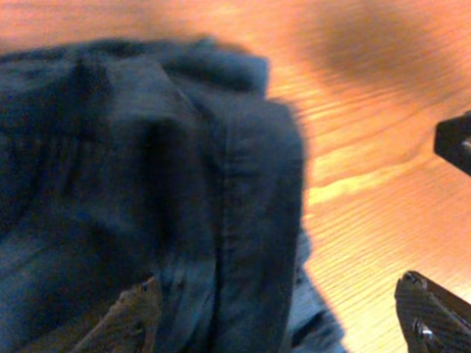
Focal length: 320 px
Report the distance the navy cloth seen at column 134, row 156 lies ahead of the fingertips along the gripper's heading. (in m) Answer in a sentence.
Moving straight along its axis, the tool tip reaches the level of the navy cloth after 0.127 meters.
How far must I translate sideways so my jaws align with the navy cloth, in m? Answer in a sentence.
The arm's lateral step to align the jaws with the navy cloth is 0.098 meters left.
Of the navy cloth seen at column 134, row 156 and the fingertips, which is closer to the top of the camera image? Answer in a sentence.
The navy cloth seen at column 134, row 156 is closer to the top edge than the fingertips.
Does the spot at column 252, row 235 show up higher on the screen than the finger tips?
Yes.
